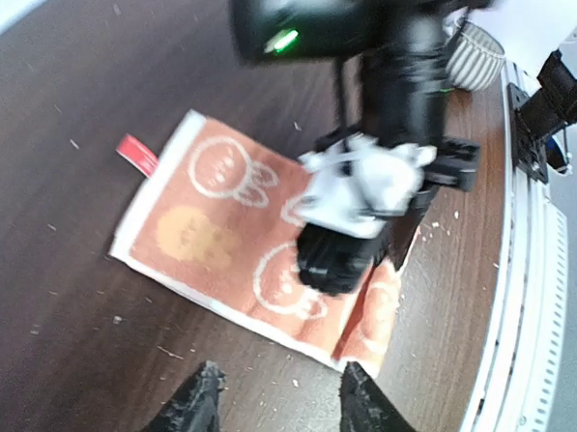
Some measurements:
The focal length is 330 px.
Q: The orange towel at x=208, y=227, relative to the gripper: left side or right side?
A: Left.
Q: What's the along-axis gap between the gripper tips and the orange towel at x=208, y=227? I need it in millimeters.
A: 140 millimetres.
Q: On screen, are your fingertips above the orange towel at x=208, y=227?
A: No.
